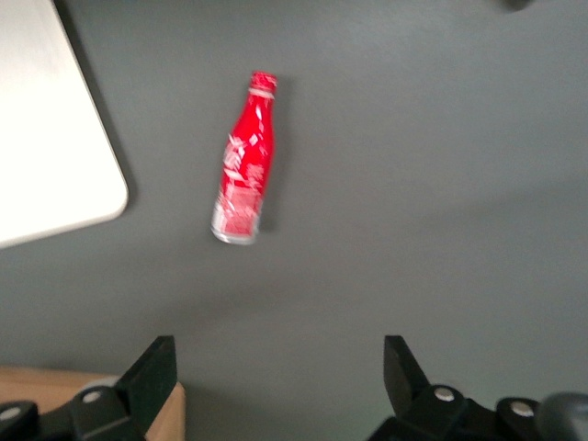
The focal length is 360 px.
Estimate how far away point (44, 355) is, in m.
0.48
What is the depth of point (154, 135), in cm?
41.2
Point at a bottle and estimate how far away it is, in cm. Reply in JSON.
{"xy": [250, 146], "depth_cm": 38.2}
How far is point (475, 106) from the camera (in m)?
0.41
